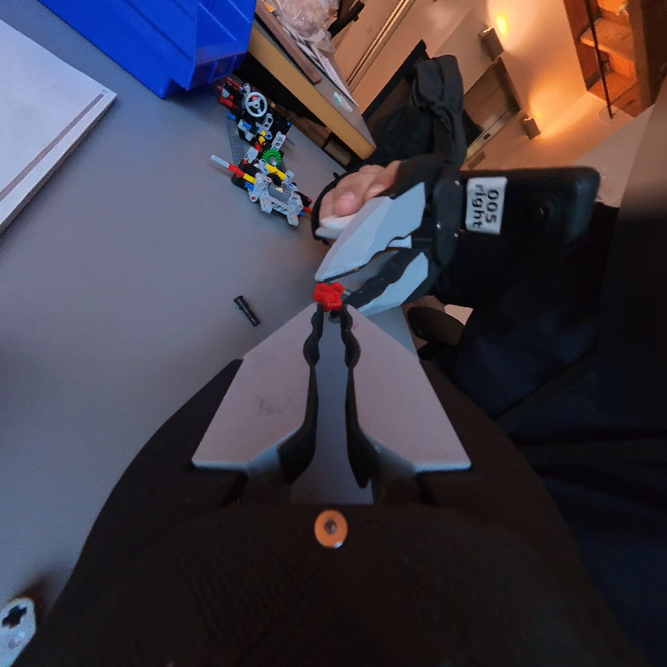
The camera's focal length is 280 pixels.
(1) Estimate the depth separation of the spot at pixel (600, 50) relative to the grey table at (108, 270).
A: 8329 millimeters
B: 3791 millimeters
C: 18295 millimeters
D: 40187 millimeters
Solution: B
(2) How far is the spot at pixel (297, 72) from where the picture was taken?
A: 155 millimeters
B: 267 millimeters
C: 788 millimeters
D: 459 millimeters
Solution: D
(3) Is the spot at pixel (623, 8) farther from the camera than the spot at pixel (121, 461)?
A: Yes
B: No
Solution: A
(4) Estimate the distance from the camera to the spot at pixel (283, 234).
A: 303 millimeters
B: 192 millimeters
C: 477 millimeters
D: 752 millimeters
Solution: A
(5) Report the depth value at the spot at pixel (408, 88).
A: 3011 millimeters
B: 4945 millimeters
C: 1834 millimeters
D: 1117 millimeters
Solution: D
